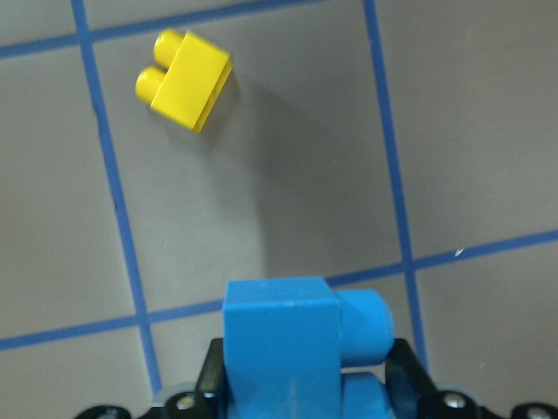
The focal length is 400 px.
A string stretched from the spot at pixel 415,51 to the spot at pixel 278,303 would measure 31.5 cm.
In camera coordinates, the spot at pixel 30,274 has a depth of 35.9 cm.
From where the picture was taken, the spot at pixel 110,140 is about 35.2 cm away.
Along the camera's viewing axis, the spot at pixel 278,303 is 12.6 cm out.
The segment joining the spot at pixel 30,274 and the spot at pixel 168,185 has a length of 14.7 cm.
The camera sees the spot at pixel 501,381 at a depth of 39.4 cm.
